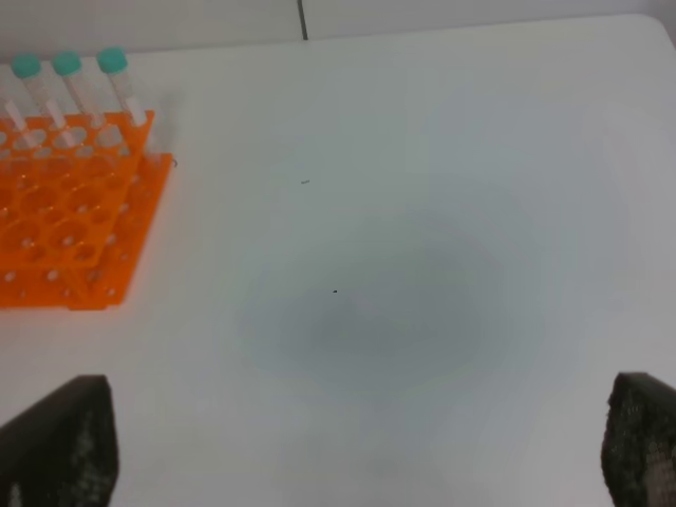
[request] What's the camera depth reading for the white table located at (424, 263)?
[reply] Somewhere near 19.2 inches.
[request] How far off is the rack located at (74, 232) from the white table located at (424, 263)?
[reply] Roughly 10.3 inches in a straight line.
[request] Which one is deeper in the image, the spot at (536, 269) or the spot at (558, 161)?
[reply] Farther: the spot at (558, 161)
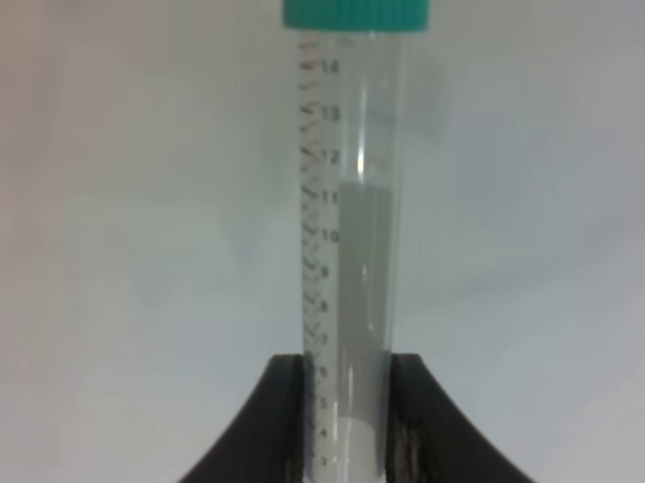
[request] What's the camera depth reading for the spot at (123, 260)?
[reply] Somewhere near 8.9 inches.
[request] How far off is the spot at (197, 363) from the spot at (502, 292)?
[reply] Roughly 4.7 inches in a straight line.
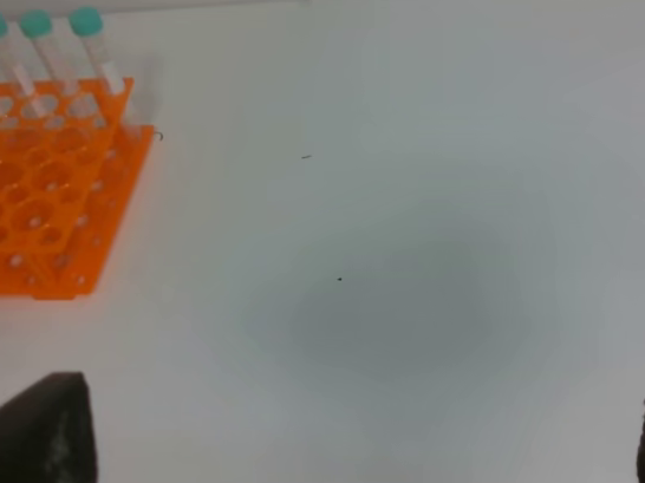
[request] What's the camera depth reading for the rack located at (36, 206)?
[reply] Somewhere near 18.8 inches.
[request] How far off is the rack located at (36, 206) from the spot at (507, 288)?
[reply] Roughly 12.3 inches in a straight line.
